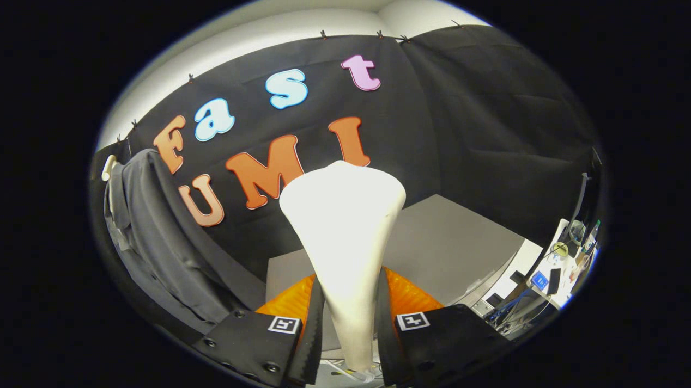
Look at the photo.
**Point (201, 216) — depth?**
748 mm

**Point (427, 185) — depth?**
1125 mm

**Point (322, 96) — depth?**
773 mm

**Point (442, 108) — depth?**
813 mm

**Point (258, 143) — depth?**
757 mm

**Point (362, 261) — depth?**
112 mm

